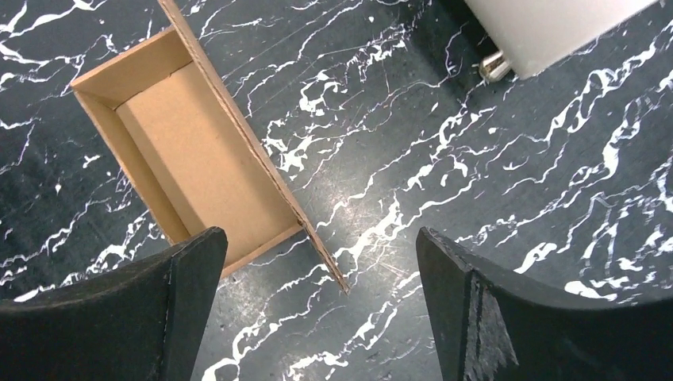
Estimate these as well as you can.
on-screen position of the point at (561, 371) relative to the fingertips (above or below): below
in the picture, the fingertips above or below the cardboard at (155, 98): below
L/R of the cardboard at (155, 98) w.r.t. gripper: left
